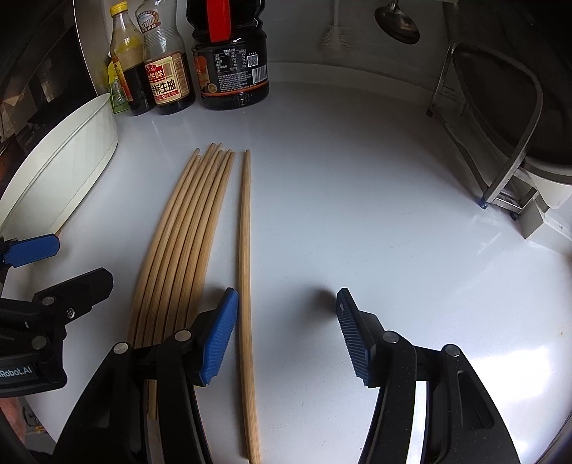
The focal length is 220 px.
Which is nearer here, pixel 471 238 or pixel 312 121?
pixel 471 238

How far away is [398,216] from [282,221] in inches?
3.60

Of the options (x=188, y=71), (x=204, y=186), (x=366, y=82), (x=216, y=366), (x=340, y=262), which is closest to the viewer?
(x=216, y=366)

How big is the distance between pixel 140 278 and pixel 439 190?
271 millimetres

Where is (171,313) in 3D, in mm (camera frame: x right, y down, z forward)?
(-71, 43, 116)

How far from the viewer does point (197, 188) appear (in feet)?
0.553

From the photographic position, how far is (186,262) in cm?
13.5

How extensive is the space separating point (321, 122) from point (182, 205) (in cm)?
18.0

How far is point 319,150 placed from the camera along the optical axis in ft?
0.649

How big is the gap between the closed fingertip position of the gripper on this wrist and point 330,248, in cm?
4.5

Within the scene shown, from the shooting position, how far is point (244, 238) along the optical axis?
0.474 feet

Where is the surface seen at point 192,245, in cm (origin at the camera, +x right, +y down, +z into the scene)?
(-6.6, 0.2, 14.3)

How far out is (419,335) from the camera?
111 mm

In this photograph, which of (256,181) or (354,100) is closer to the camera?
(256,181)

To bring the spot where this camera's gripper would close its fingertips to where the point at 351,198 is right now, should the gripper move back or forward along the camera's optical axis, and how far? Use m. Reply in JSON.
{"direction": "forward", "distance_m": 0.037}

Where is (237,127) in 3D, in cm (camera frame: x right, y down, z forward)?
(-5.8, -13.4, 22.4)

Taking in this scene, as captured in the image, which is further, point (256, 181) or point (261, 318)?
point (256, 181)

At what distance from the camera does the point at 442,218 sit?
0.158 metres

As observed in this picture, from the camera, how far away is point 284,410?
9.3 cm

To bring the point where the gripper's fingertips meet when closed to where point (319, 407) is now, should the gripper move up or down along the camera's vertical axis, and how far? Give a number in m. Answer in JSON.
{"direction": "down", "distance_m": 0.052}

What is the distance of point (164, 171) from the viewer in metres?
0.189

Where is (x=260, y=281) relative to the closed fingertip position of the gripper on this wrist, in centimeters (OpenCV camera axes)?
(-1.8, -1.3, 0.3)

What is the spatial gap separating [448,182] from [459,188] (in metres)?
0.016

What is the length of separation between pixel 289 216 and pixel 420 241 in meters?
0.102

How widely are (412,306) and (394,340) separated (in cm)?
6.3

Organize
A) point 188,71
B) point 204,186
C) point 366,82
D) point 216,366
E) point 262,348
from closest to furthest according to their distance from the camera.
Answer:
1. point 216,366
2. point 262,348
3. point 204,186
4. point 188,71
5. point 366,82

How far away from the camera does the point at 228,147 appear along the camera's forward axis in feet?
0.665
